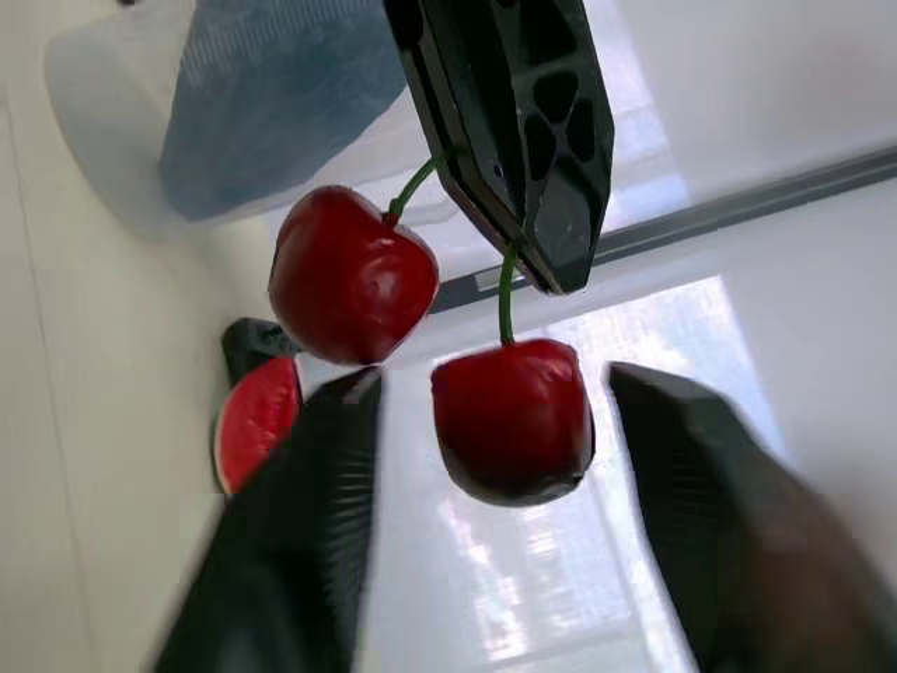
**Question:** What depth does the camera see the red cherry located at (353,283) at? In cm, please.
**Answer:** 9.8

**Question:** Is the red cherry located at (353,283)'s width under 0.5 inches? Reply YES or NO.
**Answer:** NO

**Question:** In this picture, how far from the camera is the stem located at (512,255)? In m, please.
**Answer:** 0.103

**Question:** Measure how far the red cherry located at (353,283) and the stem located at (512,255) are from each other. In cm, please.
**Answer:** 3.0

